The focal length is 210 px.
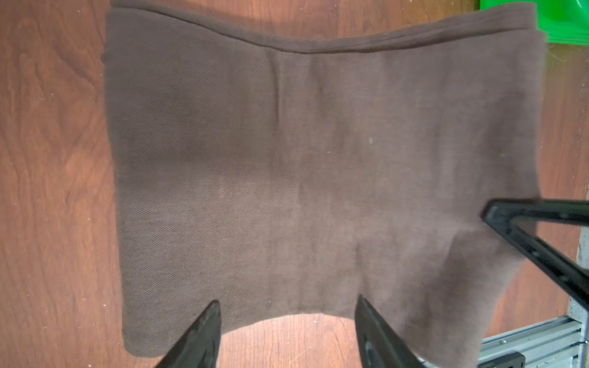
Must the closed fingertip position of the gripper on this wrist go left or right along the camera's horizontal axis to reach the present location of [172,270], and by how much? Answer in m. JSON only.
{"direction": "left", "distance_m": 0.105}

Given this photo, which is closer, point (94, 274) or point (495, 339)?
point (94, 274)

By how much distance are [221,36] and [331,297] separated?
0.278 m

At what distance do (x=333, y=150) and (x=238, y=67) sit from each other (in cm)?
11.5

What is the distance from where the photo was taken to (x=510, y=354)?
1.237 ft

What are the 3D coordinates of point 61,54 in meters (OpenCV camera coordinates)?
(-0.189, -0.106, 0.171)

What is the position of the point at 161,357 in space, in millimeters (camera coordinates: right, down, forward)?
(-131, 159, 210)

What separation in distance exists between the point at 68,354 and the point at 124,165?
0.174m

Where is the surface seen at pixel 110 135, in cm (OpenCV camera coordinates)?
(-15.3, -4.4, 17.7)

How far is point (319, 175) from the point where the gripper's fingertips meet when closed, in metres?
0.127

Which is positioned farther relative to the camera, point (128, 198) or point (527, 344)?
point (527, 344)

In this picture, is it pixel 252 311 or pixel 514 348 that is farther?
pixel 514 348

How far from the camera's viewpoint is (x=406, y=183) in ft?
0.682

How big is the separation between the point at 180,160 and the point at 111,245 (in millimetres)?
101

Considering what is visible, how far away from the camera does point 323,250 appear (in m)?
0.218

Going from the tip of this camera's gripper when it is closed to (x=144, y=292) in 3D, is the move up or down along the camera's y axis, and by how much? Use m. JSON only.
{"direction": "down", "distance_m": 0.035}

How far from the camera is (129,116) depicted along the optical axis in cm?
17.3

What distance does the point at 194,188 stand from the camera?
182 millimetres

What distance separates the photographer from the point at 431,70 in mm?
212

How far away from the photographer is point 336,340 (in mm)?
267

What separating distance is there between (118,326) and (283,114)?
0.249m

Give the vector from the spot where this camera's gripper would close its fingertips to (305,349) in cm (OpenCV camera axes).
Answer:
(2.0, 13.4, 16.2)

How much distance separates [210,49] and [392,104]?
0.600 ft

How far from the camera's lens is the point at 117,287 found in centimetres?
19.5

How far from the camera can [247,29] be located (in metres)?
0.201
